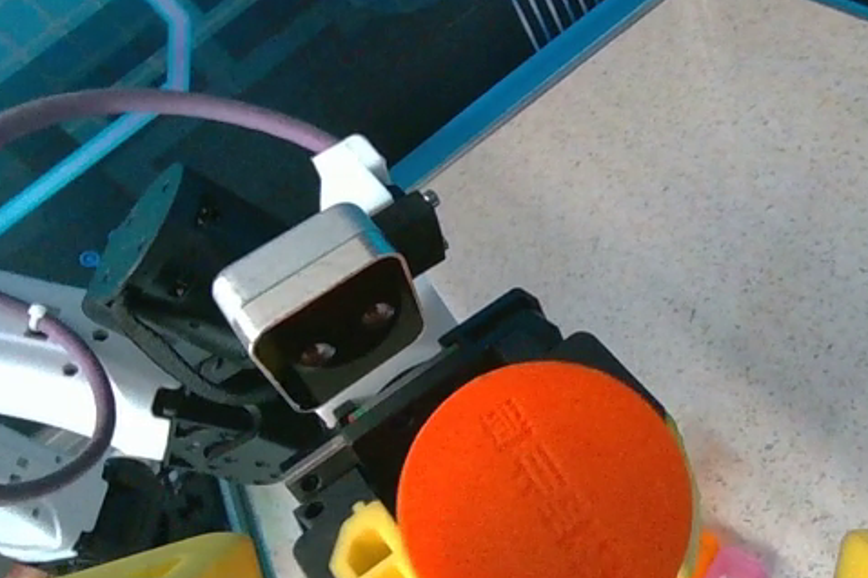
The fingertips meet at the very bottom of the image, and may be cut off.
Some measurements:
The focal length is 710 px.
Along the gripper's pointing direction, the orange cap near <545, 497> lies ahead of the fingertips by 2.3 cm.
